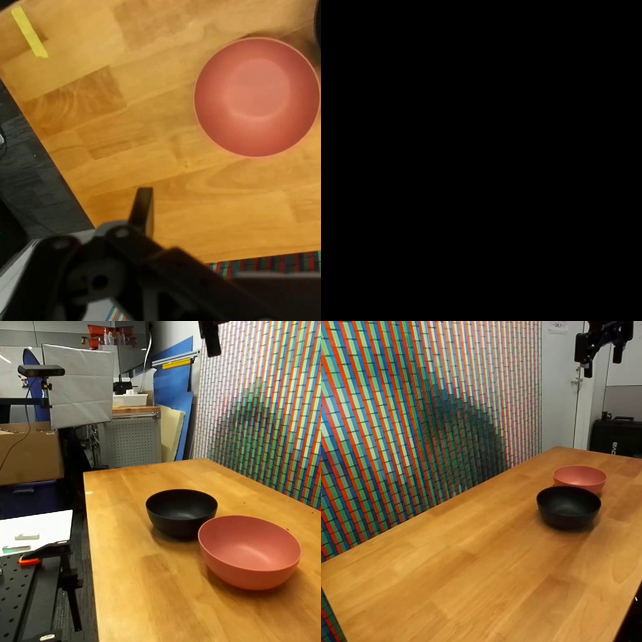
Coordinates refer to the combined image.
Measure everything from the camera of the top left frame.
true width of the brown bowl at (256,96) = 172 mm
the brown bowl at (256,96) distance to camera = 522 mm
